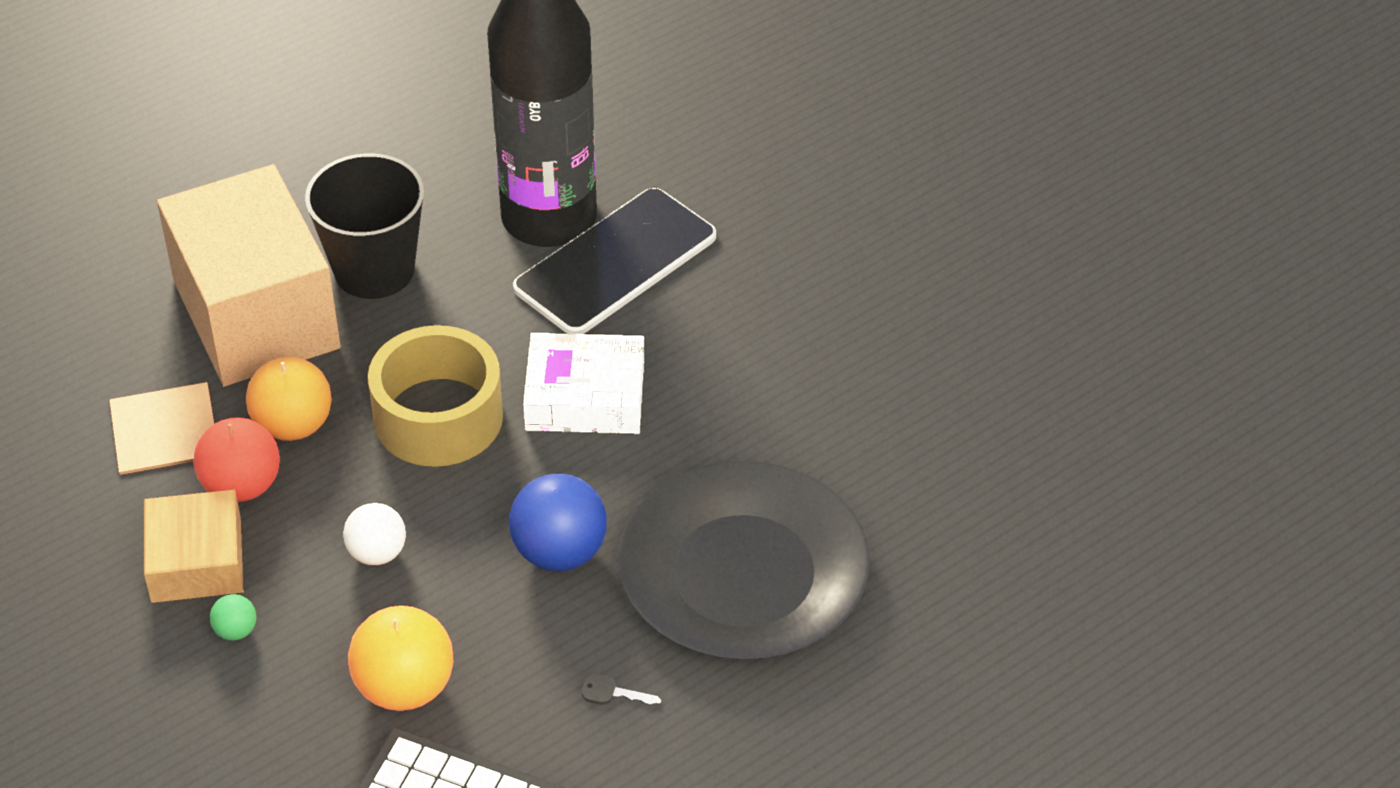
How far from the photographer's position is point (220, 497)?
180.2 centimetres

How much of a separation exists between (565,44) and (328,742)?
534mm

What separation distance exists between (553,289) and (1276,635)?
0.60 m

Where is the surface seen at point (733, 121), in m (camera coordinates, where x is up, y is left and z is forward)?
(0.223, -0.027, 2.113)

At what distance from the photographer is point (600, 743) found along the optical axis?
1.71 m

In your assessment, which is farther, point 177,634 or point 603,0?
point 603,0

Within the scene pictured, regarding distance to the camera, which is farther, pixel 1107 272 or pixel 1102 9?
pixel 1102 9

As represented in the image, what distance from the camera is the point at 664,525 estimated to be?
1816 millimetres

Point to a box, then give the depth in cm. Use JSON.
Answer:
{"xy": [584, 383], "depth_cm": 188.0}

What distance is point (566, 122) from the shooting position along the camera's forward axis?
192.6 cm

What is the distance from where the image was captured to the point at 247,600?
69.04 inches

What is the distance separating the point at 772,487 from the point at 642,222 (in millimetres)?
290

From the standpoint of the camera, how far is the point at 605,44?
2.18m

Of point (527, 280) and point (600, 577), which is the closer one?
point (600, 577)

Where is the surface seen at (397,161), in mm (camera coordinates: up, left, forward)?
(176, 229, 1961)

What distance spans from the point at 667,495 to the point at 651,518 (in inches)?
0.89

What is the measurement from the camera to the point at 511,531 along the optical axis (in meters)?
1.78

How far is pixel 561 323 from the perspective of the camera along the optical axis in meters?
1.95
